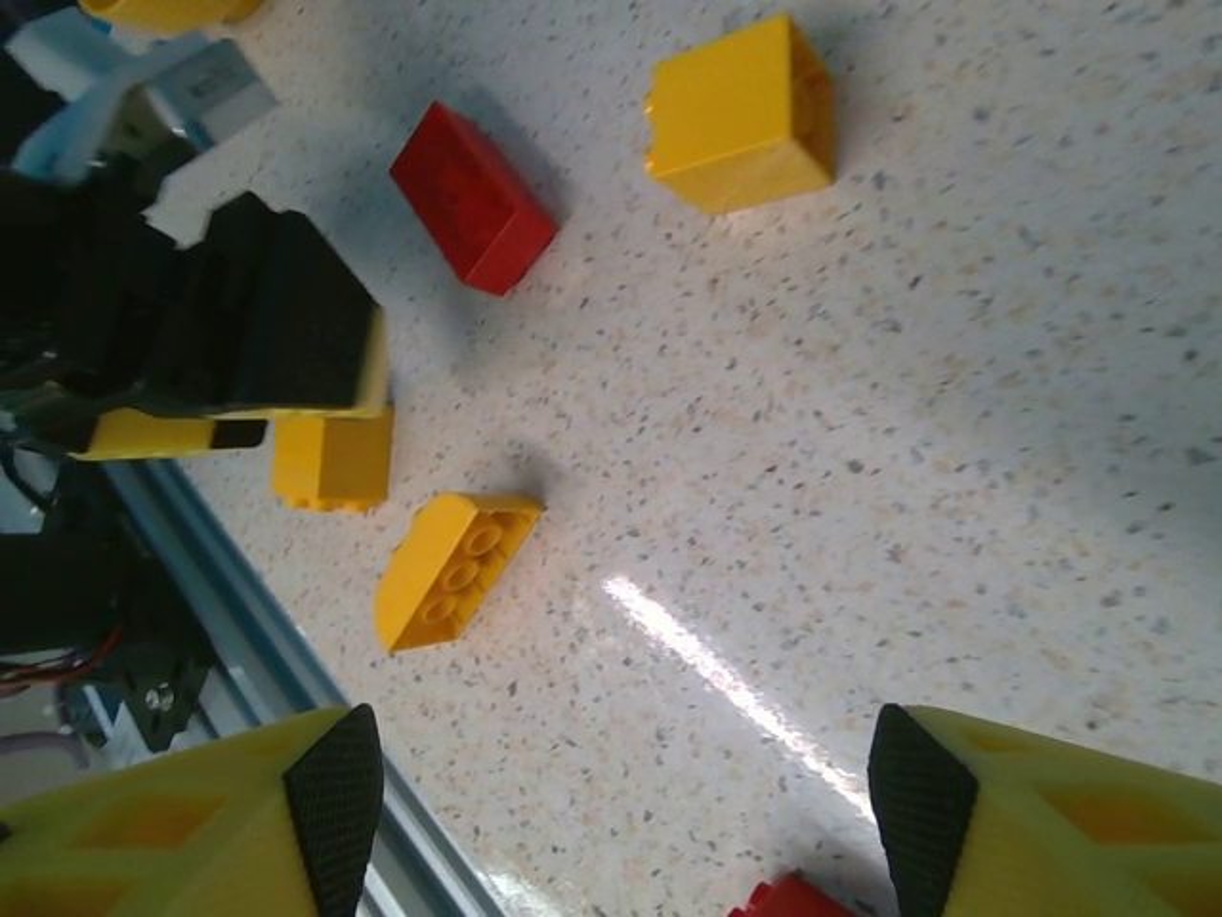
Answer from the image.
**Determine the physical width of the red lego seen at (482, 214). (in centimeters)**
Best guess: 3.5 centimeters.

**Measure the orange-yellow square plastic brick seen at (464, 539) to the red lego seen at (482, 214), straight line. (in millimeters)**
That's roughly 105 millimeters.

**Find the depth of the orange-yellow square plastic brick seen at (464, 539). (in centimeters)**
That's 23.5 centimeters.

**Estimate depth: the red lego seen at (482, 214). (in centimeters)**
Its depth is about 24.2 centimeters.

